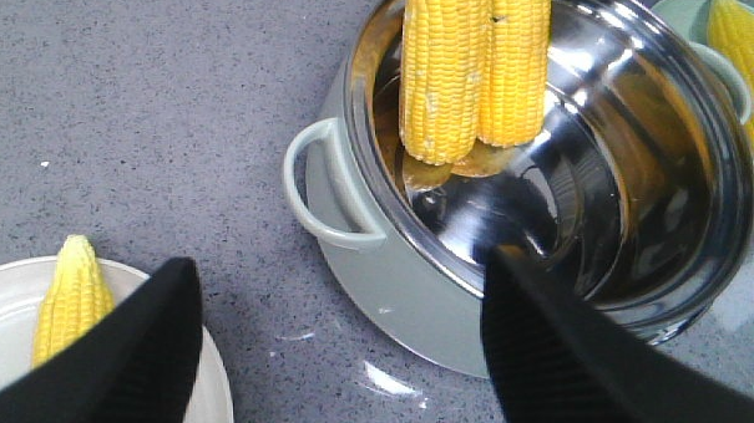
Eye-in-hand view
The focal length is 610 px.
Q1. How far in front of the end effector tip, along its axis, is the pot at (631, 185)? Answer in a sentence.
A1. Along where the gripper points, the separation between its tips and the pot at (631, 185) is 26.0 centimetres.

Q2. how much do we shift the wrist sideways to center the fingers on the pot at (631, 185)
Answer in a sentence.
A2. Laterally, the pot at (631, 185) lies away from the gripper tips by 19.3 centimetres to the right.

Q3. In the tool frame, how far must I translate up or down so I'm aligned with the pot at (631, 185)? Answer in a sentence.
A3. The up/down move of the end effector in its own frame that lines it up with the pot at (631, 185) is 10.6 centimetres down.

